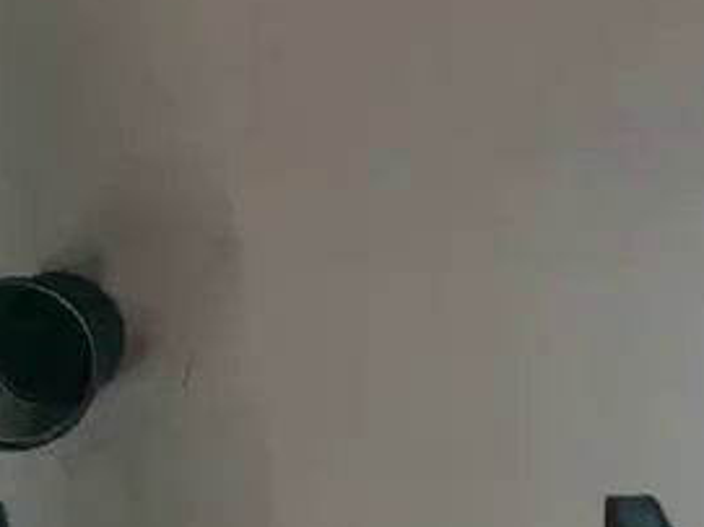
Tell me the distance from the viewpoint to the black pen holder at pixel column 16, row 359. Use a full sentence.
The scene depth at the black pen holder at pixel column 16, row 359 is 62.5 cm.
Judge whether point column 146, row 346 lies more than 200 cm away from the camera. Answer yes or no.
no
Depth to point column 318, row 414, please. Use a full sentence.
Along the camera's viewing axis, point column 318, row 414 is 63.7 cm out.
Find the depth of point column 429, row 486. Use a full sentence.
By my estimate, point column 429, row 486 is 64.2 cm from the camera.
how far point column 585, row 489 from the black pen holder at pixel column 16, row 359
Use a full sentence.
Between point column 585, row 489 and the black pen holder at pixel column 16, row 359, the distance is 36.0 cm.
